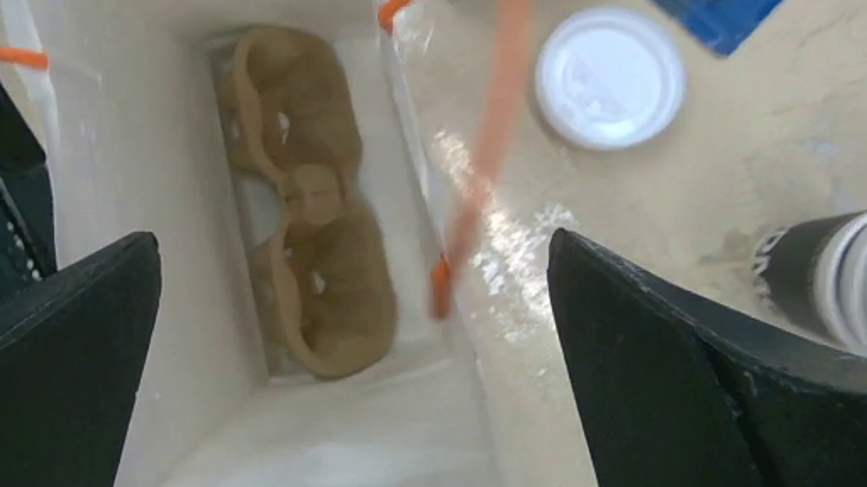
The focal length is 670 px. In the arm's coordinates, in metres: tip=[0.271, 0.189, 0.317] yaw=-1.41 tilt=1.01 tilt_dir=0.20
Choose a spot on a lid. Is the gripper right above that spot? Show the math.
Lid: pixel (610, 70)
Going straight down, the gripper lands at: (387, 251)
Error right in the image ≈ 0.147 m
Error up in the image ≈ 0.117 m
Image right, in the arm's axes = (cos(yaw), sin(yaw)) = (cos(-1.41), sin(-1.41)) = (0.160, -0.987)
Image up, in the arm's axes = (-sin(yaw), cos(yaw)) = (0.987, 0.160)
Move = error right × image right + error up × image up = 0.147 × (0.160, -0.987) + 0.117 × (0.987, 0.160) = (0.139, -0.126) m
Goal = tip + move = (0.271, 0.189) + (0.139, -0.126) = (0.410, 0.063) m
Distance to move = √(0.139² + (-0.126)²) = 0.188 m
Lined up (within 0.02 m)? 0.188 ≥ 0.02, so no
